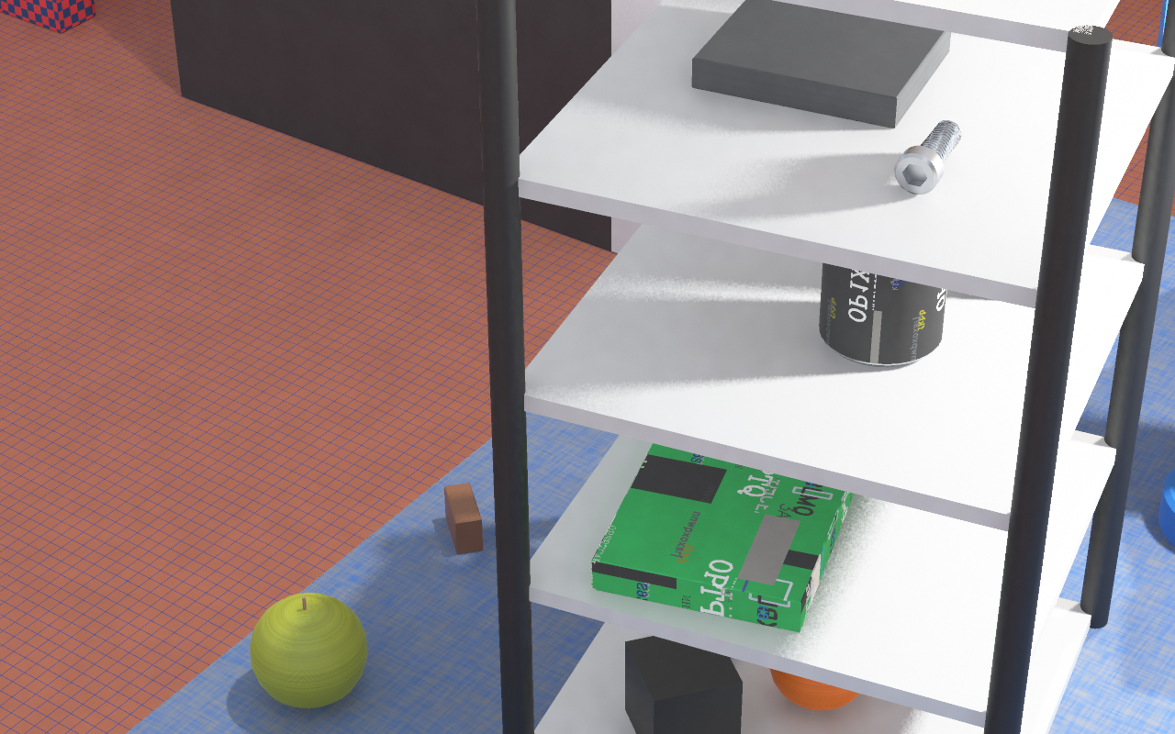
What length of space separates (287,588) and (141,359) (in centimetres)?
52.4

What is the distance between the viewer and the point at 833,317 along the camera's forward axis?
1.39 m

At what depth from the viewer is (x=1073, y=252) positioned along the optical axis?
3.813ft

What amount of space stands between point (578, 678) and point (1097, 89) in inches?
25.33

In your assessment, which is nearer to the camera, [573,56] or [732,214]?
[732,214]

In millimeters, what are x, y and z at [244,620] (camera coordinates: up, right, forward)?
(-284, -384, 2633)

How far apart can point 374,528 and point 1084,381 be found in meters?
1.50

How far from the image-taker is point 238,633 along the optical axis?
102.97 inches

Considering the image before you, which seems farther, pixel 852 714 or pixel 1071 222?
pixel 852 714

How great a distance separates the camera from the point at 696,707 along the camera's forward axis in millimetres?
1504

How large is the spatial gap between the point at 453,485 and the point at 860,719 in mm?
366

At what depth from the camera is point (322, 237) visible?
3.31 metres

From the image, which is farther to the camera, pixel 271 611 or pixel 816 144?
pixel 271 611

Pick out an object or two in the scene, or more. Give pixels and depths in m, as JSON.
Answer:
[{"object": "block", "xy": [464, 518], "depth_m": 1.711}]

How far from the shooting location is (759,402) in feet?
4.47

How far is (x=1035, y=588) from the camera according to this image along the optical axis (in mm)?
1286

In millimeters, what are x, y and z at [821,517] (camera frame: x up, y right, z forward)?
(-94, 146, 1467)

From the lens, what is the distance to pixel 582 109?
135.2 cm
